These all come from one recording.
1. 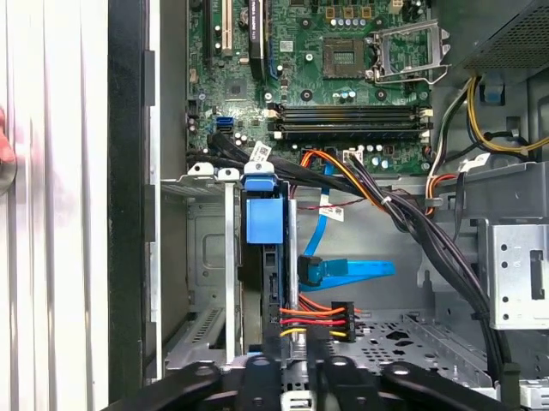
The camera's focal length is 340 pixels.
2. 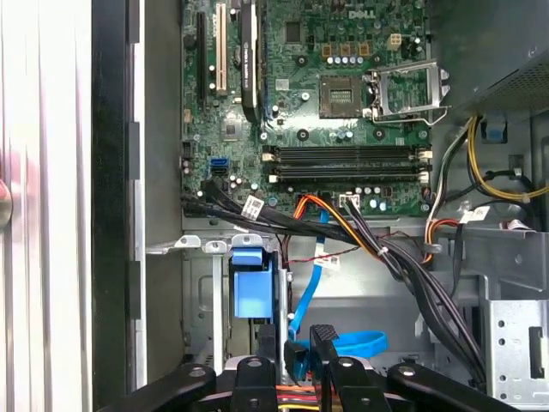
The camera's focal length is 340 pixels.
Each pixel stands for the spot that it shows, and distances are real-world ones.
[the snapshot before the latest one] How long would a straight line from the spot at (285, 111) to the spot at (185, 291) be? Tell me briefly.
0.203 meters
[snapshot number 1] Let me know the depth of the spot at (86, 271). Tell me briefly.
Maybe 0.359 meters.
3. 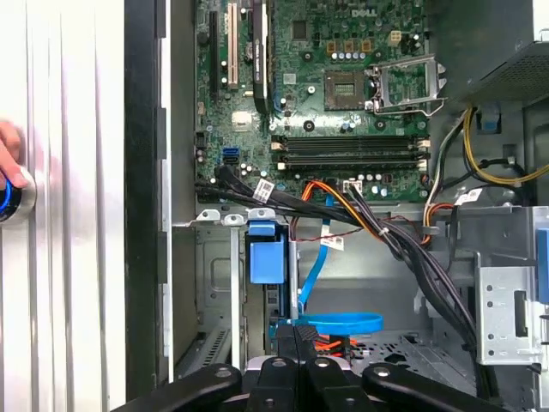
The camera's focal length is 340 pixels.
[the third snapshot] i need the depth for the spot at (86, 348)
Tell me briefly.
The spot at (86, 348) sits about 0.380 meters away.
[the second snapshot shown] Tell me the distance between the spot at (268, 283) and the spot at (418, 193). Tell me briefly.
Straight line: 0.210 meters.
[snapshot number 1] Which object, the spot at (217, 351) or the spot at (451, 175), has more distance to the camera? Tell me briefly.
The spot at (451, 175) is further away.
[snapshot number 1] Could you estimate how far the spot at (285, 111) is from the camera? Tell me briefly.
About 0.332 meters.
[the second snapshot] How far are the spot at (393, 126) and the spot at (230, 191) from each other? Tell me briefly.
Best guess: 0.174 meters.
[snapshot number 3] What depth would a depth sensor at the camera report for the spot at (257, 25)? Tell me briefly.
That's 0.294 meters.
